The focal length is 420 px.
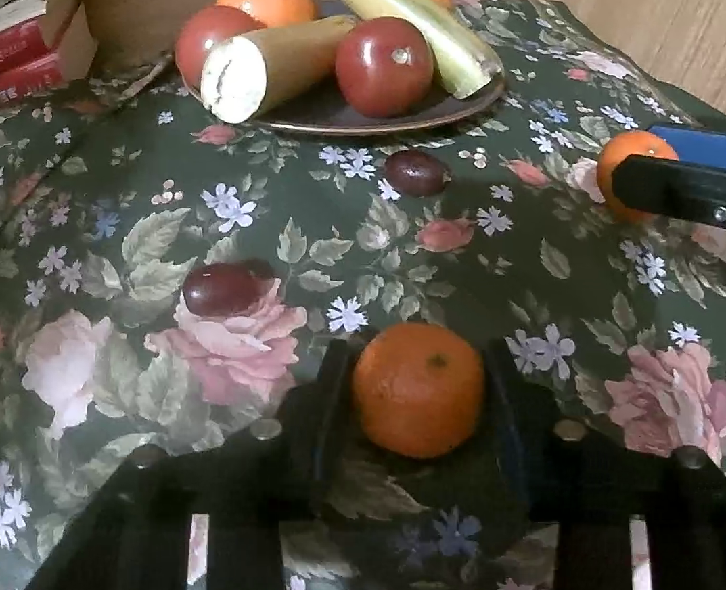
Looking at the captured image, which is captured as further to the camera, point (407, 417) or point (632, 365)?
point (632, 365)

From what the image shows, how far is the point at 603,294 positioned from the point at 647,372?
37 mm

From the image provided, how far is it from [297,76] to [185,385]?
0.421 ft

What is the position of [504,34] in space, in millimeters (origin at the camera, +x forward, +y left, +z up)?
(310, -125, 238)

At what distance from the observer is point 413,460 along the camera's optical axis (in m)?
0.114

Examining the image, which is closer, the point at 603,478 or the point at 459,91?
the point at 603,478

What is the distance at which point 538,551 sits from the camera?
0.094 meters

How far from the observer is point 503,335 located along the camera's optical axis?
13.8 centimetres

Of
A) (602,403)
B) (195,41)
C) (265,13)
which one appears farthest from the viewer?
(265,13)

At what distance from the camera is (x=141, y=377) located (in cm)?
12.4

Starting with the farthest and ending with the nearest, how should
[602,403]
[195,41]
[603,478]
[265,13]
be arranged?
[265,13] → [195,41] → [602,403] → [603,478]

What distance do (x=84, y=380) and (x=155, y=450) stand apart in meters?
0.069

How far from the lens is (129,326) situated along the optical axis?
0.136 m

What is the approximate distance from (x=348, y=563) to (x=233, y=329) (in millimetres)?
83

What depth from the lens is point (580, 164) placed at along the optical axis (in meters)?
0.198

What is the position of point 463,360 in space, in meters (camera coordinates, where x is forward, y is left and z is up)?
(0.103, -0.025, -0.017)

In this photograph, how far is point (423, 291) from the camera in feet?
0.488

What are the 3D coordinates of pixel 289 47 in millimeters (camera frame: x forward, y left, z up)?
(147, 33, 99)

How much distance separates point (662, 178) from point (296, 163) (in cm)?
15.1

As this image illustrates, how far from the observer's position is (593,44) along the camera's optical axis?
0.314 m

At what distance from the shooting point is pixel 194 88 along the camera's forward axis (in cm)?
17.7

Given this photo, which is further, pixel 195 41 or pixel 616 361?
pixel 195 41

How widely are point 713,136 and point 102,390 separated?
0.235 m
